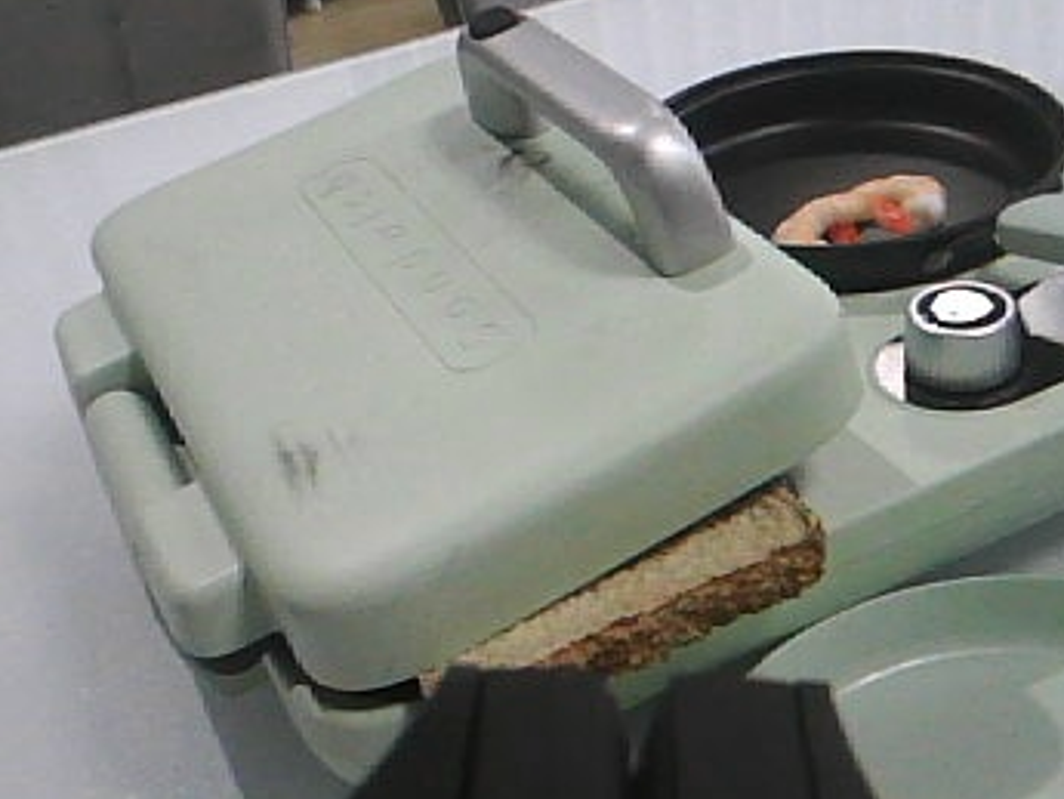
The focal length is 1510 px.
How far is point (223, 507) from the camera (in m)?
0.39
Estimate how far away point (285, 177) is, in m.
0.51
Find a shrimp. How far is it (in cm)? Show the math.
Pixel: (908, 205)
Endpoints: (782, 224), (946, 196)
Apparent size = sqrt((946 - 782)^2 + (224 - 196)^2) = 166 px
Real size ≈ 5.9 cm
Distance from the camera = focal length * real size / apparent size = 1510 * 5.9 / 166 = 53.7 cm
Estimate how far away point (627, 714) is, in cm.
41.1
